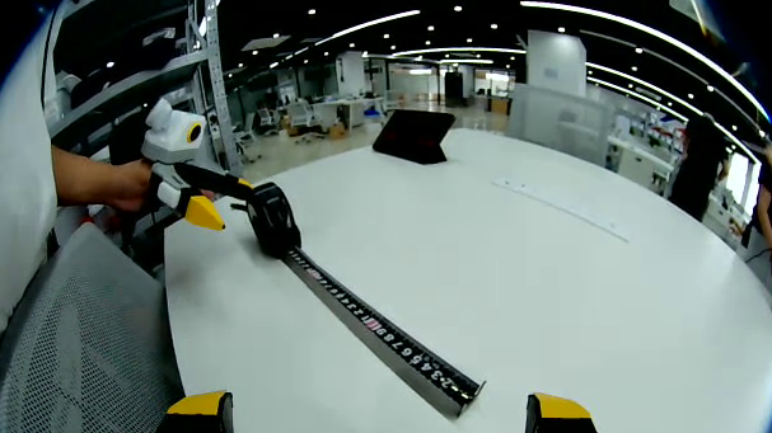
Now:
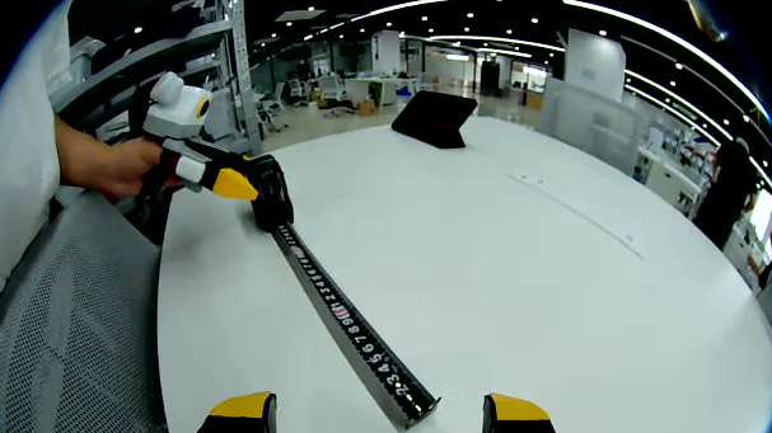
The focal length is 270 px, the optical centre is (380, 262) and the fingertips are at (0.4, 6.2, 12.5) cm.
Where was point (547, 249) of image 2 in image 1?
[541, 245]
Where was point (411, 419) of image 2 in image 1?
[463, 407]
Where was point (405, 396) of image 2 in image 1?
[450, 388]
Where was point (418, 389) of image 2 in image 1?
[461, 380]
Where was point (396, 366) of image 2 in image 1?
[437, 363]
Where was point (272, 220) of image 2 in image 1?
[281, 246]
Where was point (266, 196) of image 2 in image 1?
[275, 223]
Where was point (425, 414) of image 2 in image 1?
[471, 400]
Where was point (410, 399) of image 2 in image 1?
[455, 389]
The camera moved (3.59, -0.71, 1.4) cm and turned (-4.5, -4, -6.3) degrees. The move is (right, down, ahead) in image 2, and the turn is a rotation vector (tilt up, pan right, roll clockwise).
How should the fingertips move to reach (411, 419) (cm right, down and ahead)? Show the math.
Match in image 1: (463, 407)
Lens distortion: too large to triangulate
Depth ≈ 14.6 cm
Right of the camera ≈ 1.9 cm
Down from the camera ≈ 9.7 cm
Offset = (right, down, depth) - fingertips = (1.9, 9.7, 14.6) - (0.4, 6.2, 12.5) = (1.5, 3.5, 2.1) cm
Would the fingertips close on that exact spot? no
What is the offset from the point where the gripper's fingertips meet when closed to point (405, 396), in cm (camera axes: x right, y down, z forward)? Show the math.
Match in image 1: (450, 388)
Lens distortion: too large to triangulate
Depth ≈ 15.8 cm
Right of the camera ≈ 1.6 cm
Down from the camera ≈ 8.6 cm
Offset = (right, down, depth) - fingertips = (1.6, 8.6, 15.8) - (0.4, 6.2, 12.5) = (1.2, 2.4, 3.3) cm
Would the fingertips close on that exact spot? no
